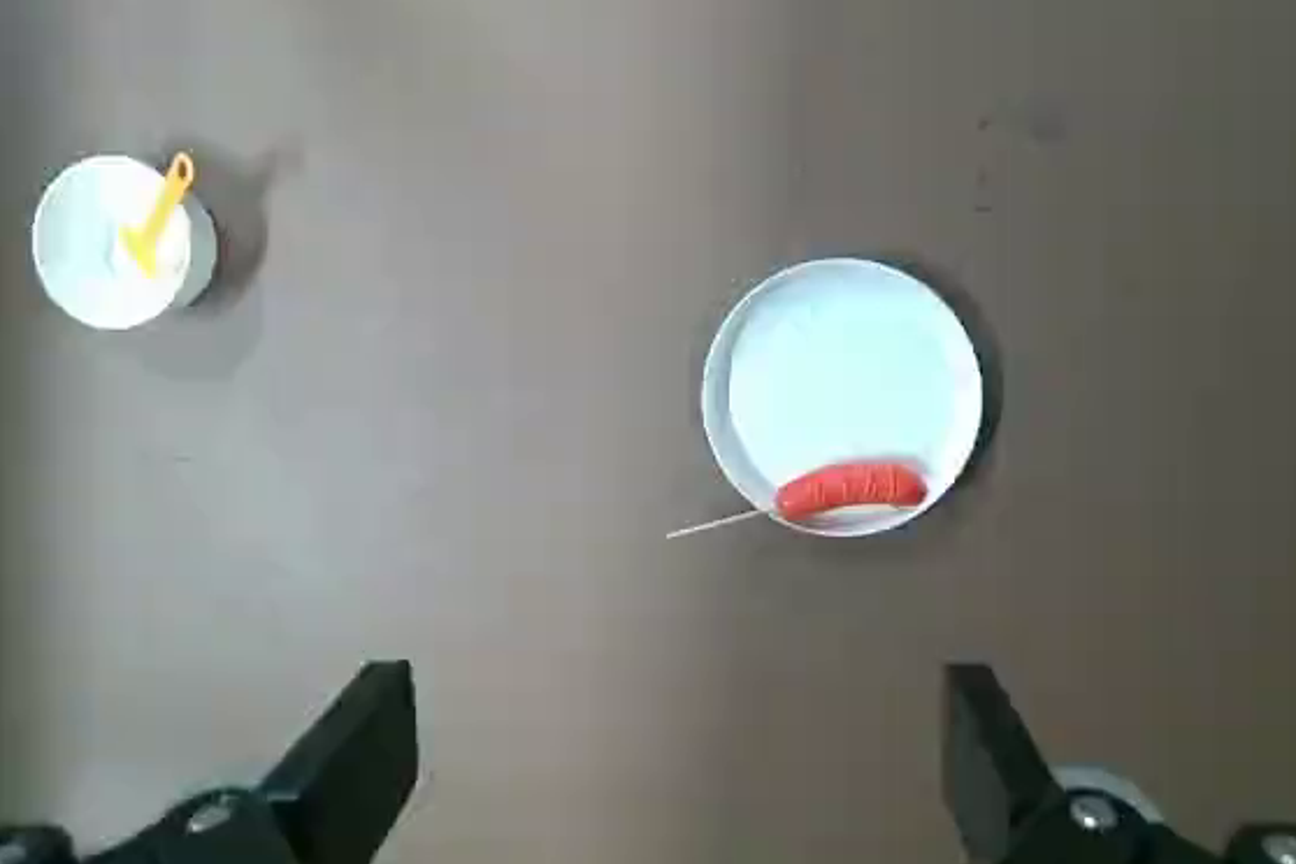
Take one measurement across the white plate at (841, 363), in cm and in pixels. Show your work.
Actual size ≈ 18.4 cm
Edges: (702, 397), (981, 397)
Size in pixels = 981 - 702 = 279 px
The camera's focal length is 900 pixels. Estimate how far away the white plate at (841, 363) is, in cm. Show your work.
Depth = focal length * actual size / size in pixels = 900 * 18.4 / 279 = 59.4 cm
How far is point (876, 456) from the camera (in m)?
0.608
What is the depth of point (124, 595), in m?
0.674
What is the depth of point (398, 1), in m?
0.633
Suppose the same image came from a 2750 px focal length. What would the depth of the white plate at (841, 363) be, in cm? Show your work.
Depth = focal length * actual size / size in pixels = 2750 * 18.4 / 279 = 181.4 cm
